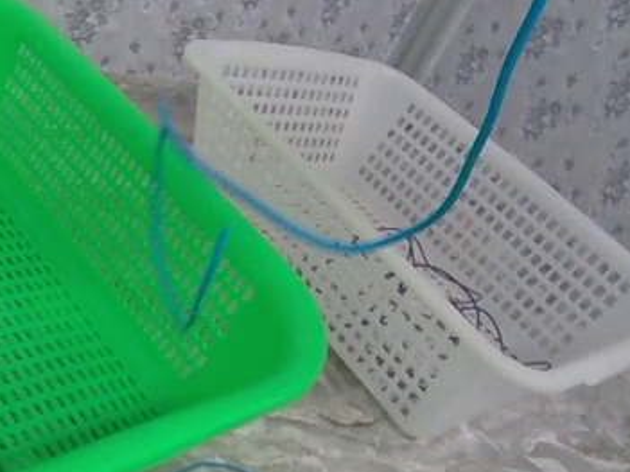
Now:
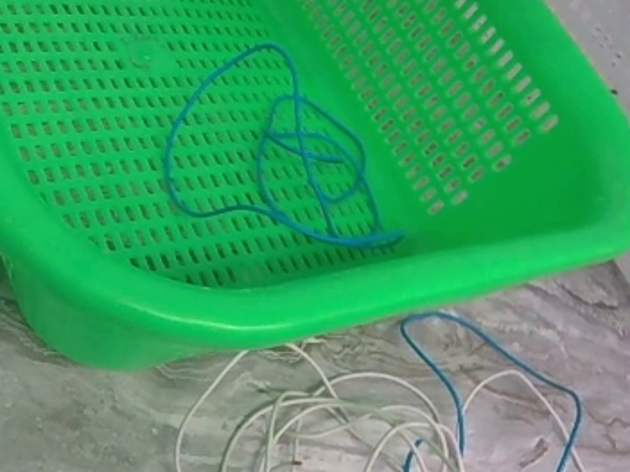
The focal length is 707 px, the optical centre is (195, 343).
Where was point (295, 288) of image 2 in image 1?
out of view
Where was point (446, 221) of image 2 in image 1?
[194, 383]
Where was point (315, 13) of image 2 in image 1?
[65, 223]
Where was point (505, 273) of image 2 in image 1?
[186, 437]
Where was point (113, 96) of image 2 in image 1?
out of view
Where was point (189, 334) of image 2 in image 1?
out of view
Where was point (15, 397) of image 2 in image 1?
out of view
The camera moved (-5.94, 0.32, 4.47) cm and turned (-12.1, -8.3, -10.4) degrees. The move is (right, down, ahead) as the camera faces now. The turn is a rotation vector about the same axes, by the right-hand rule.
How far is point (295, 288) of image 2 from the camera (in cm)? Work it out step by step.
Match in image 1: out of view, so can't triangulate
Estimated depth ≈ 17.4 cm
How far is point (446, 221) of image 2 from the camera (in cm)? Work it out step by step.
Match in image 1: (194, 383)
Lens distortion: small
With the camera's turn undone = (194, 383) rotated by (12.1, 8.3, 10.4) degrees = (304, 242)
Disparity in x = 304 - 446 = -142 px
Pixels from centre = 304 - 195 = 109 px
Depth = (focal length * move right - pixels from centre * move ahead) / disparity = (707 * (-5.94) - 109 * 4.47) / (-142) = (-4199.58 - 487.23) / (-142) = -4686.81 / (-142) = 33.0 cm
